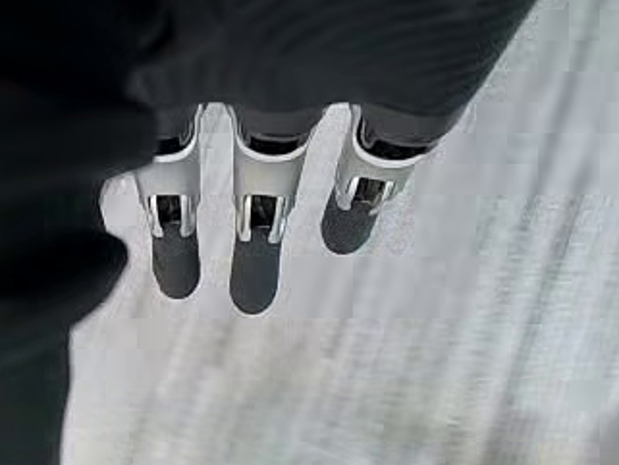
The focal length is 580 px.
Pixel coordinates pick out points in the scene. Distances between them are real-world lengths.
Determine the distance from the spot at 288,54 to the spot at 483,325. 514 millimeters
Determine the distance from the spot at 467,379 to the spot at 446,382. 18 millimeters
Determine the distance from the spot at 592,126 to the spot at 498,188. 91 millimeters
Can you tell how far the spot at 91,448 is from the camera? 535 millimeters
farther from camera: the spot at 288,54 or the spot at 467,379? the spot at 467,379
